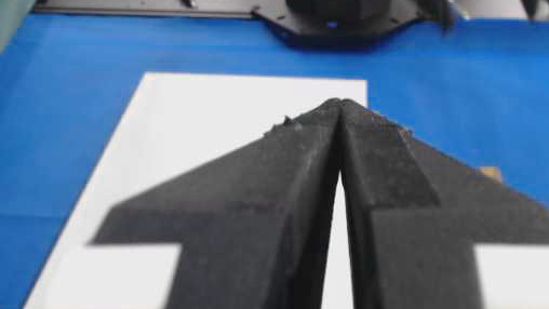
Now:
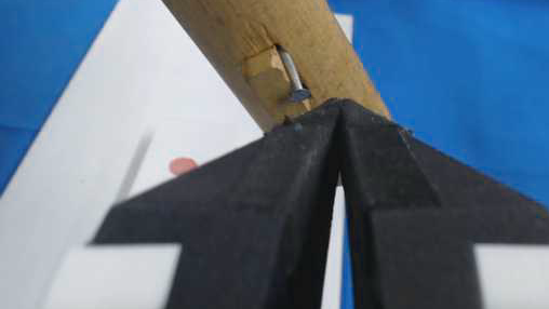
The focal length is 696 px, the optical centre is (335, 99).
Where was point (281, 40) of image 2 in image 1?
hidden
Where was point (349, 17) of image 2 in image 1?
[363, 82]
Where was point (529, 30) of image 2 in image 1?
[542, 81]
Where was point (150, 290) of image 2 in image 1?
on the gripper
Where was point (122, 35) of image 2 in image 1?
[144, 117]
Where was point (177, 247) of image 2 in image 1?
on the gripper
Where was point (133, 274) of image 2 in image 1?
on the gripper
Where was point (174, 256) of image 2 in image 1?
on the gripper
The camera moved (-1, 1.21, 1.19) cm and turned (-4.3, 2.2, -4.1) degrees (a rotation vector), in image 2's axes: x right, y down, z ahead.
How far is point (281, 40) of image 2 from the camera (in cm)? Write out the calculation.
In image 1: hidden, so can't triangulate
Depth ≈ 19.1 cm
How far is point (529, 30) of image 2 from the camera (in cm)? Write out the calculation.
In image 1: (542, 81)
Lens distortion: small
Without the rotation = (542, 81) rotated by (4.3, -2.2, 4.1) degrees = (517, 43)
Disparity in y = 43 − 30 = 13 px
Pixels from centre = 43 − 99 = -56 px
Depth = (focal length × move down − pixels from centre × move ahead) ÷ disparity = (696 × 1.21 − (-56) × 1.19) ÷ 13 = (842.16 − (-66.64)) ÷ 13 = 908.8 ÷ 13 = 69.9 cm
